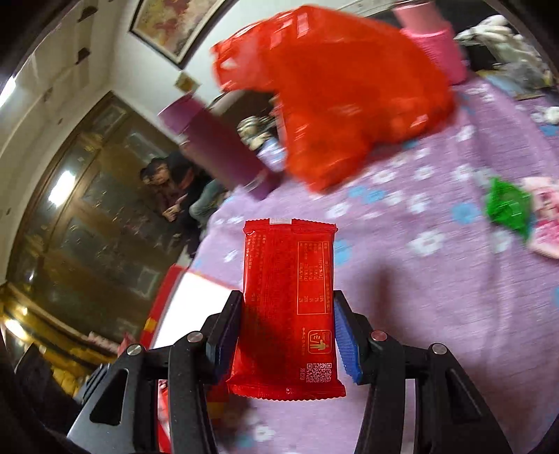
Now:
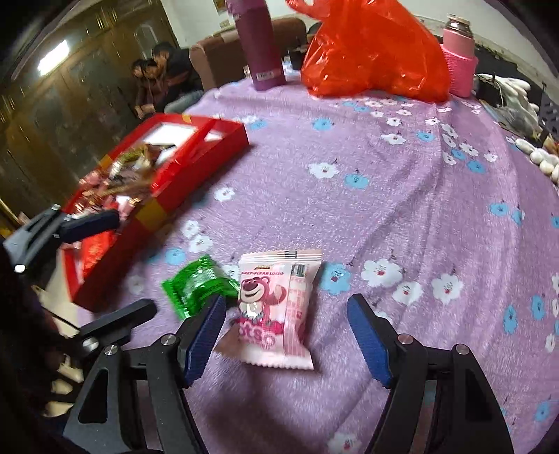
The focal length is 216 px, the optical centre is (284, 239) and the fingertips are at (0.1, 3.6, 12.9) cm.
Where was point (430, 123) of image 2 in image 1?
[460, 179]
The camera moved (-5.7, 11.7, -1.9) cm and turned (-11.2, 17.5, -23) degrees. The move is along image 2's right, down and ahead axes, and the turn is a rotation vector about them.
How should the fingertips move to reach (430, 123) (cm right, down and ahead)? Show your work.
Same point in image 1: (460, 179)
Lens distortion: too large to triangulate
Estimated depth ≈ 19.3 cm
Right of the camera ≈ 18.1 cm
Down from the camera ≈ -14.5 cm
From the fingertips = (right, down, depth) - fingertips = (18.1, -14.5, 19.3) - (0.1, 3.6, 12.9) = (18.0, -18.1, 6.4) cm
Between the fingers? no
